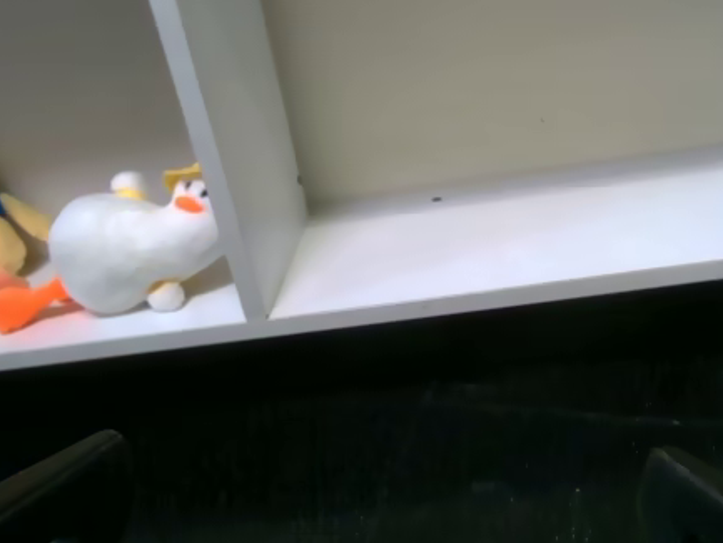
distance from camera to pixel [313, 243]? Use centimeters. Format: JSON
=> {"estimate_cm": 41.5}
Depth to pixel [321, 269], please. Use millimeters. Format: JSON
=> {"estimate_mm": 370}
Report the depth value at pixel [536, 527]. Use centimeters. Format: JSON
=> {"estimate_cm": 27.7}
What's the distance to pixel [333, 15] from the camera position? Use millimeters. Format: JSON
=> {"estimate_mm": 424}
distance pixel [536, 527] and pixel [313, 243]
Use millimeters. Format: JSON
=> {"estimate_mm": 243}
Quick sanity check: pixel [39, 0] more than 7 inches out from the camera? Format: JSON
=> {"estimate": true}
